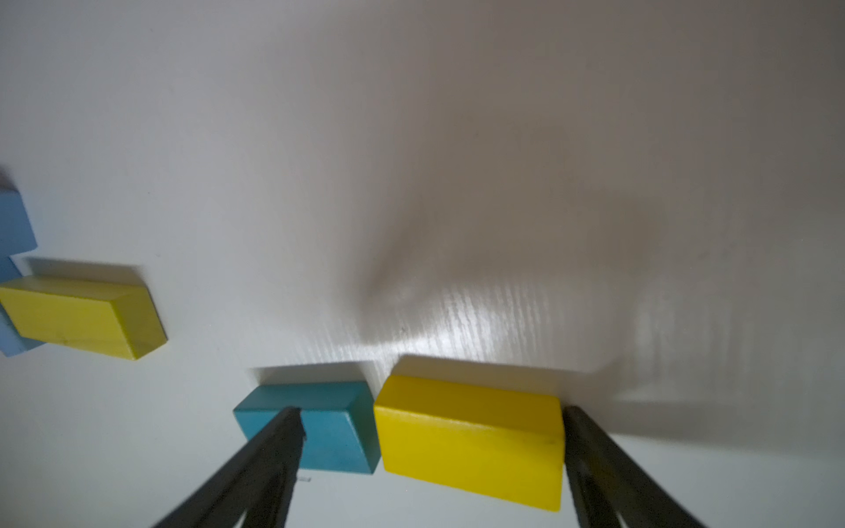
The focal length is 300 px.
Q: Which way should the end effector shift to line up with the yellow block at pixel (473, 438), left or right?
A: right
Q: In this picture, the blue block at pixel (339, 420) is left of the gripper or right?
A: left
